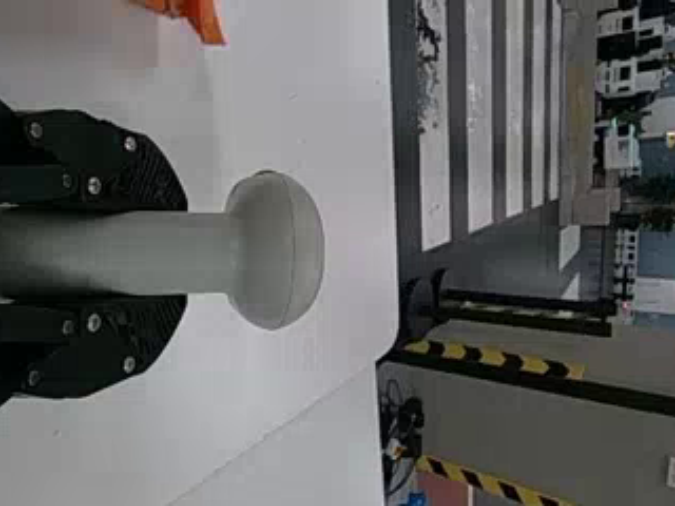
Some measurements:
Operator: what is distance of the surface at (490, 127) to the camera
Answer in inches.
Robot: The camera is 131.8 inches from the surface at (490, 127).
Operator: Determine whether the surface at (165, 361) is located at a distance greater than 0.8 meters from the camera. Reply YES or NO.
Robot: NO
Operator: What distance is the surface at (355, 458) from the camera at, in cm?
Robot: Depth: 59.9 centimeters.
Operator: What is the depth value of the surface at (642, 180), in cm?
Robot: Its depth is about 1300.7 centimeters.
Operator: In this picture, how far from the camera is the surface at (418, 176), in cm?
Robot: 239.6 centimeters from the camera.
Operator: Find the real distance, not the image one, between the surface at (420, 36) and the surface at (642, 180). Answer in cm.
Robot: Close to 1347.4 centimeters.
